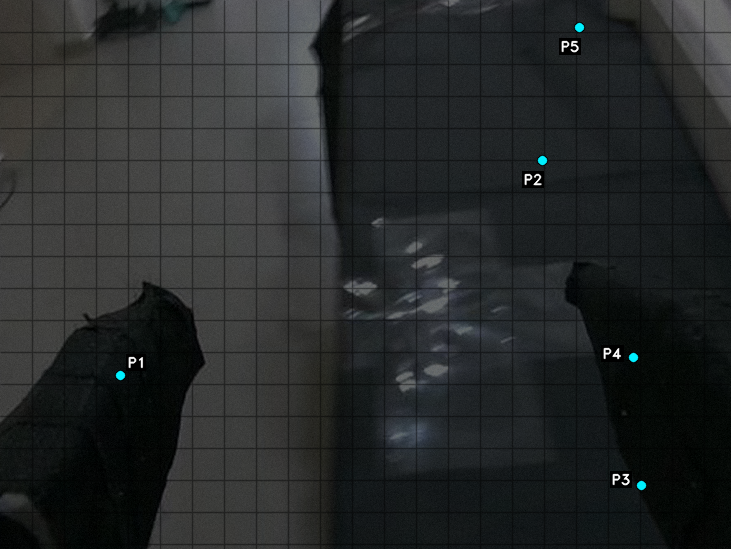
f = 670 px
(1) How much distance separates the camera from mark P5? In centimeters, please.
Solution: 49.5 centimeters from the camera.
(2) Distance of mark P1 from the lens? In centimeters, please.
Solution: 7.7 centimeters.
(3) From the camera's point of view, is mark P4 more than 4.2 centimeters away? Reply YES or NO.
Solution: YES.
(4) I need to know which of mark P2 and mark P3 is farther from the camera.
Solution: Mark P2, it's more distant.
